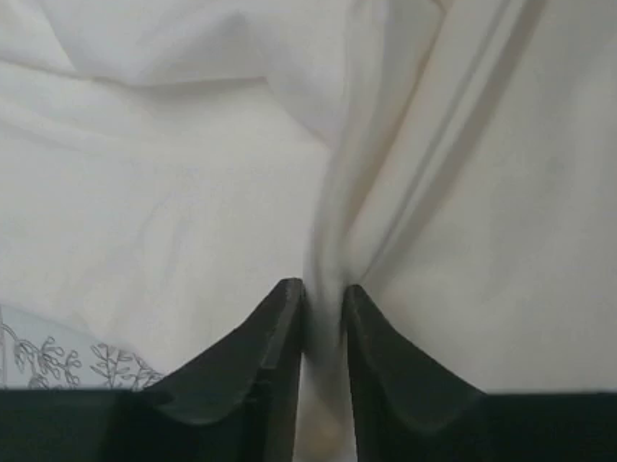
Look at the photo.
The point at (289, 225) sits 20.1 centimeters from the camera.
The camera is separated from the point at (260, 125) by 20.6 centimeters.
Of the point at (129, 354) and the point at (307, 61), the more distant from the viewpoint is the point at (129, 354).
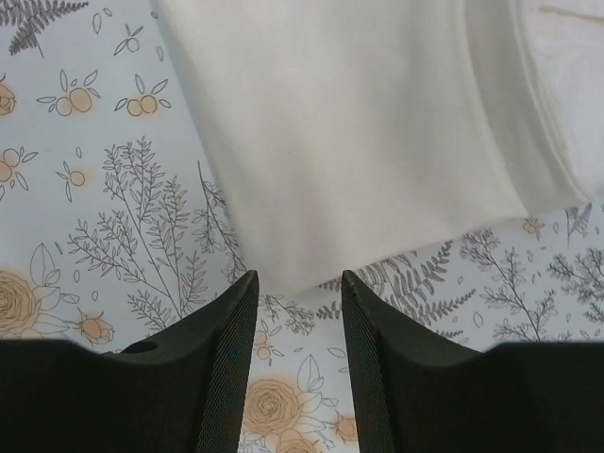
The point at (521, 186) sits 22.1 centimeters from the camera.
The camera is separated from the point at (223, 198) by 21.4 centimeters.
